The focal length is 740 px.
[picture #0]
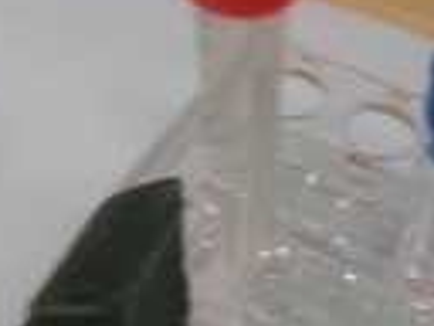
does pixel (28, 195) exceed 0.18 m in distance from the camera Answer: Yes
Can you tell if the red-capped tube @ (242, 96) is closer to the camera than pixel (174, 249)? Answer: No
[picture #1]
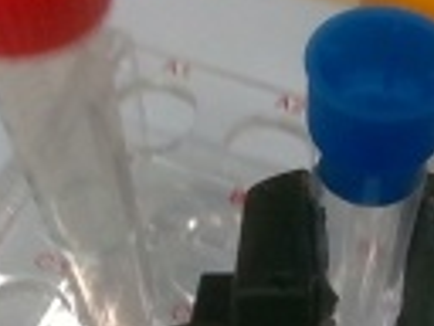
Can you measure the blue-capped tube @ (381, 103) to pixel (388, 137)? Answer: About 0.003 m
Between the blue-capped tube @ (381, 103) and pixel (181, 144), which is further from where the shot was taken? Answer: Pixel (181, 144)
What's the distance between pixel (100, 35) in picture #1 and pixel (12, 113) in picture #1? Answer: About 0.017 m
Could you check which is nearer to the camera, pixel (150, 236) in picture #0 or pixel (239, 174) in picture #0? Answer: Pixel (150, 236) in picture #0
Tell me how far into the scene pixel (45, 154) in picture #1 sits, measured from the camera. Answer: About 0.106 m
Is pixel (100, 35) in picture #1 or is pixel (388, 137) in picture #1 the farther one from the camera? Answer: Pixel (100, 35) in picture #1
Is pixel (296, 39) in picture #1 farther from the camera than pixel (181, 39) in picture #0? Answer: No
